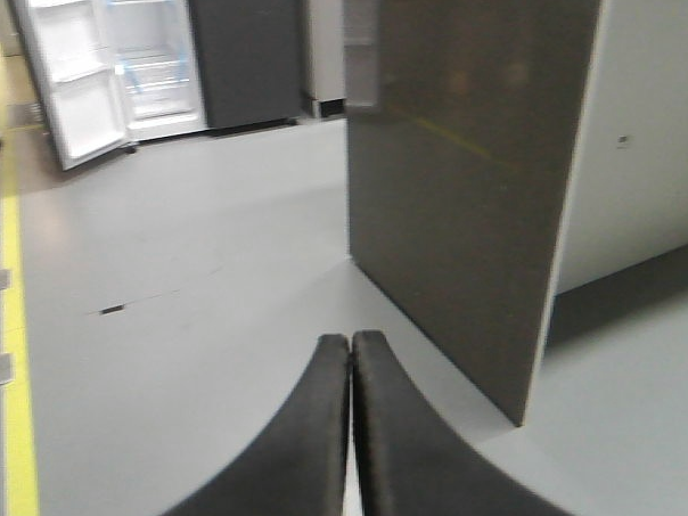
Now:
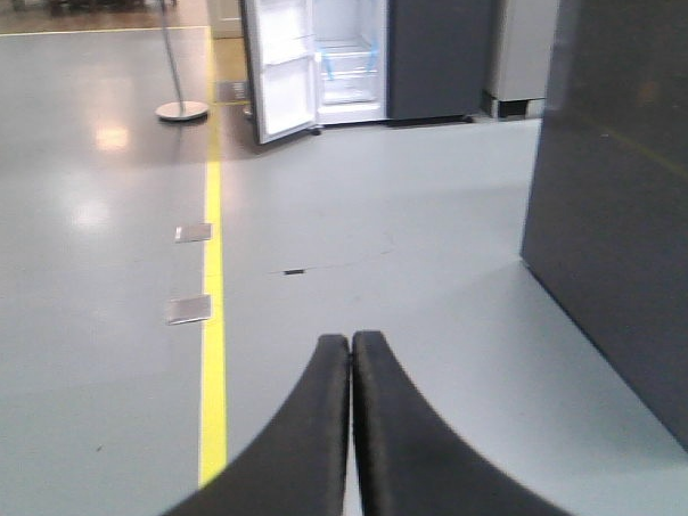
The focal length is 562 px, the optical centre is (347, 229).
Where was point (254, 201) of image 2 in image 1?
[61, 235]
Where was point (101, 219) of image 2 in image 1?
out of view
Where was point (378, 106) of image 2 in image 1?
[197, 116]
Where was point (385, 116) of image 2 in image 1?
[206, 126]
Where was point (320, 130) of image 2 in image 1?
[135, 147]
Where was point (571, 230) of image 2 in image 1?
[387, 223]
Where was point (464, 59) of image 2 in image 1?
[277, 62]
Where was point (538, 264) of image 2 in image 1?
[365, 260]
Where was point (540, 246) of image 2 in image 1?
[364, 242]
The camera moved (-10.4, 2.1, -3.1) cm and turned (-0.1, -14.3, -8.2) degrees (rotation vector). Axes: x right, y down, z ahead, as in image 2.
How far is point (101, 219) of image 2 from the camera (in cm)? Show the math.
Same point in image 1: out of view, so can't triangulate
Depth ≈ 204.3 cm
